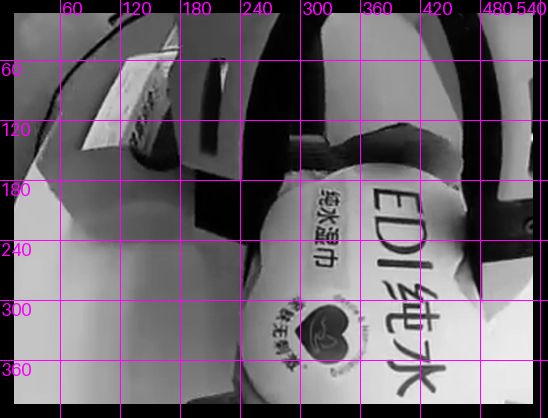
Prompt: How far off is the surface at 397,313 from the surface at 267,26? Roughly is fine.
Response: ~0.08 m

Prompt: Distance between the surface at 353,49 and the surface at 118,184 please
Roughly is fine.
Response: Around 0.17 m.

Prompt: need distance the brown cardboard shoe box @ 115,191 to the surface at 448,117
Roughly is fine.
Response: 0.25 m or so.

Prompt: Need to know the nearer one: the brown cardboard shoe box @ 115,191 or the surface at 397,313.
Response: the surface at 397,313

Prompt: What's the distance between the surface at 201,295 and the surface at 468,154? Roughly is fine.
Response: ~0.17 m

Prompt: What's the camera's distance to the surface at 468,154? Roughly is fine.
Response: It's roughly 0.08 m from the lens.

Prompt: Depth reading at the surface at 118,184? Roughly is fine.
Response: Looks like 0.16 m.

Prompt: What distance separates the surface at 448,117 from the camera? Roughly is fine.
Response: I'd say 0.25 m.

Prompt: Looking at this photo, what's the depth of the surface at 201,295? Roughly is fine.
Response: It's roughly 0.20 m from the lens.

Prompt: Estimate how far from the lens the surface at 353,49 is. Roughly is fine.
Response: The depth is 0.20 m.

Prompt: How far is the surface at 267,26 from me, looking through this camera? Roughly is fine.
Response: It's roughly 0.07 m from the lens.

